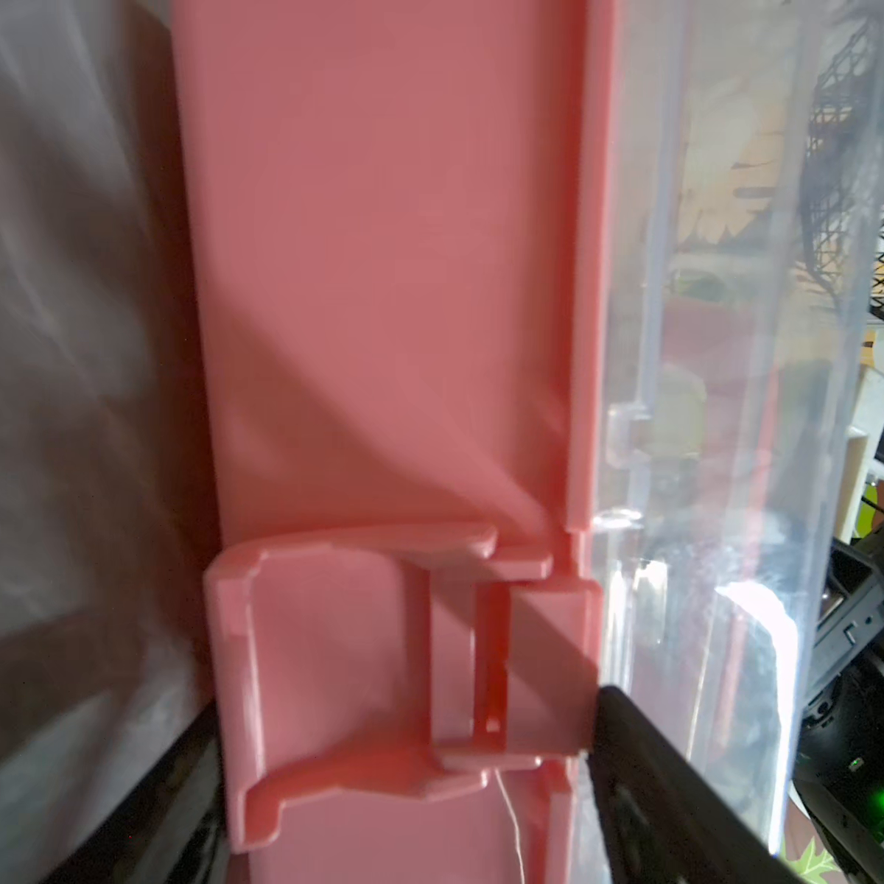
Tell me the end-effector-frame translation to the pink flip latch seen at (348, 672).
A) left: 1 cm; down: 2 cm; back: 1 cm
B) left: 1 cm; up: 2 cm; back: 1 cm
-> B
